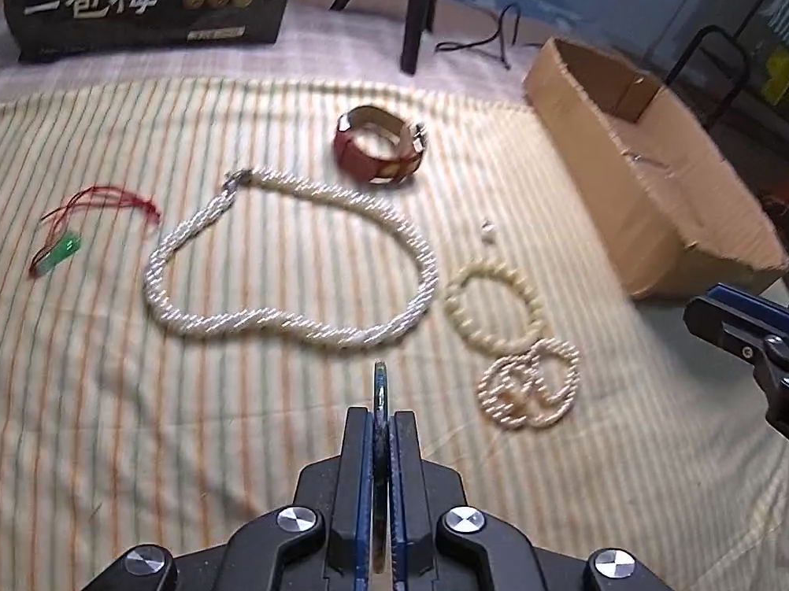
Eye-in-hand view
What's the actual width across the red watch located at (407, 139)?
56 mm.
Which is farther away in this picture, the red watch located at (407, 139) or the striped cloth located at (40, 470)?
The red watch.
